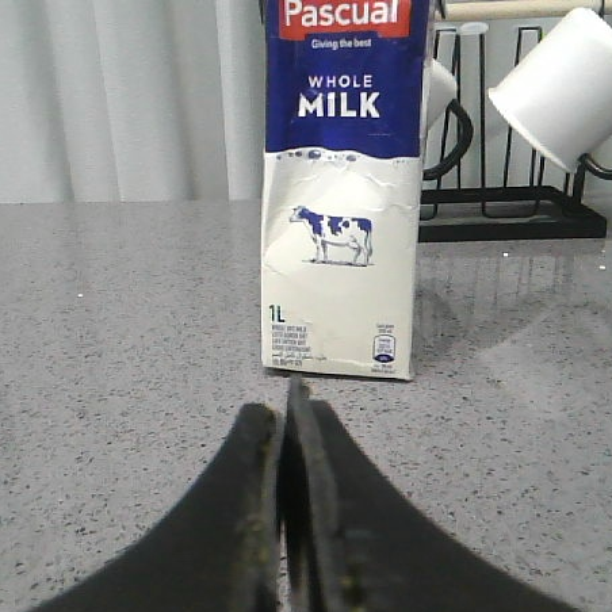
What lateral correction lines the TCP up with the milk @ (x=341, y=190)? I need it in cm. Roughly is fine.
right 3
If you want to line up with the cup @ (x=582, y=81), is it a left or a right move?
right
Going 70 cm along the direction the fingers point: short of the cup @ (x=582, y=81) still?
no
